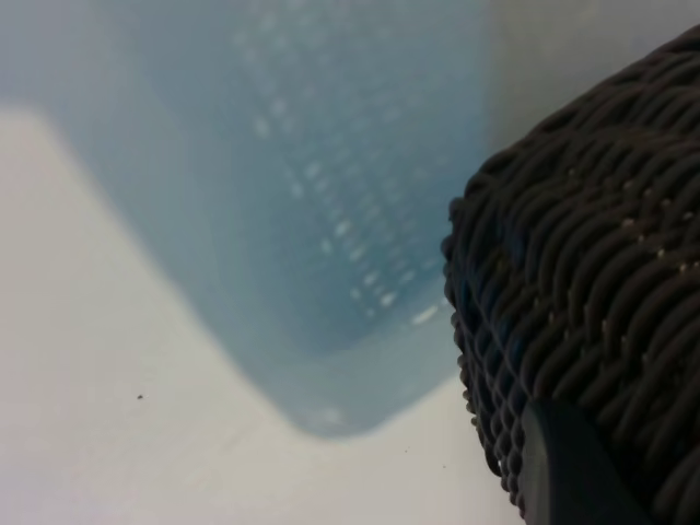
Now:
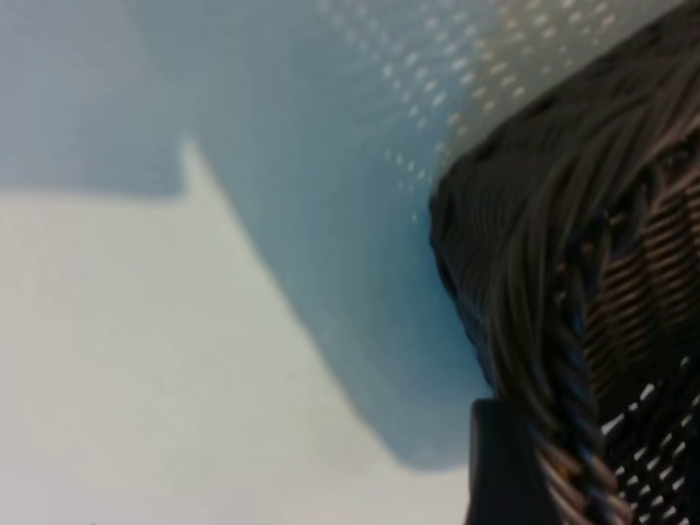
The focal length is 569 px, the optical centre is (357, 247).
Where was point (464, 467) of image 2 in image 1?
[419, 408]
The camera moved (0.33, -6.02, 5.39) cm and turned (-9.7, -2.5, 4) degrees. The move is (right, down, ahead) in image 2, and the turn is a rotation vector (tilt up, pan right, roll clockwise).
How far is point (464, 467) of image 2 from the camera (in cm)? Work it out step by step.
In image 1: (419, 408)
Lens distortion: small
Without the rotation = (419, 408) rotated by (9.7, 2.5, -4) degrees = (449, 303)
Disparity in y = 303 − 467 = -164 px
Pixels from centre = 303 − 247 = 56 px
Depth = (focal length × move down − pixels from centre × move ahead) ÷ disparity = (569 × (-6.02) − 56 × 5.39) ÷ (-164) = (-3425.38 − 301.84) ÷ (-164) = -3727.22 ÷ (-164) = 22.7 cm
